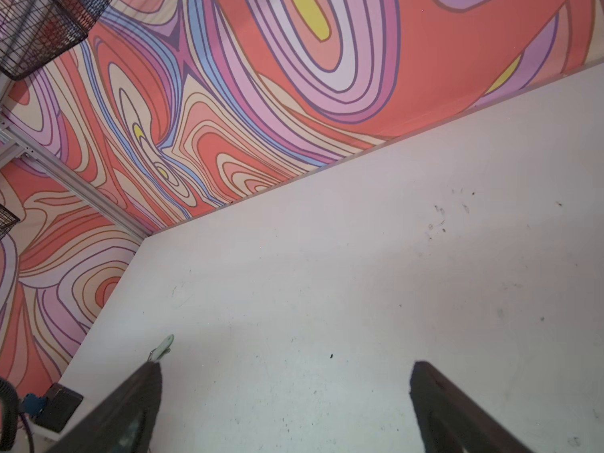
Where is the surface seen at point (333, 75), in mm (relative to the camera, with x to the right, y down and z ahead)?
(49, -229, 435)

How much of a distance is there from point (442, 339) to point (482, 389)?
0.141 feet

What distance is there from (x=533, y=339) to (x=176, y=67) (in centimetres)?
59.1

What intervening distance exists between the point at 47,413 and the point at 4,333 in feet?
1.715

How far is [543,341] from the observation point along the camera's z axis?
223mm

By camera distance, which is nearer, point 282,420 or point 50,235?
point 282,420

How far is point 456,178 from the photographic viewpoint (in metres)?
0.355

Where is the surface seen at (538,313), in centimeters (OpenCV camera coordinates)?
(19.1, 6.6, 23.5)

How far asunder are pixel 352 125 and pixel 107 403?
491 millimetres

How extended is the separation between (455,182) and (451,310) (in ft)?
0.520

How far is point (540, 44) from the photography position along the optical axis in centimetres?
37.0

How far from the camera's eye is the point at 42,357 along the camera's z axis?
603mm

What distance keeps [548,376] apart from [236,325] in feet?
1.107

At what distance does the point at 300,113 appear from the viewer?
19.32 inches

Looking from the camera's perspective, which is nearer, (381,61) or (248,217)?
(381,61)

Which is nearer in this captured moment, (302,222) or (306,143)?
(302,222)

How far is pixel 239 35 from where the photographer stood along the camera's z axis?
16.37 inches

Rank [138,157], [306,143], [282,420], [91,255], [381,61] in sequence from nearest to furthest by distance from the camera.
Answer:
[282,420], [381,61], [306,143], [138,157], [91,255]

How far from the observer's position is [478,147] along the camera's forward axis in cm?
36.4

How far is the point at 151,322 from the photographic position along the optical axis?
0.524 m

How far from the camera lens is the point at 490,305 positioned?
254 millimetres

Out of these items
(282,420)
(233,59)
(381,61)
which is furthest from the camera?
(233,59)

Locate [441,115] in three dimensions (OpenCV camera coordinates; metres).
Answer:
(0.224, -0.170, 0.452)
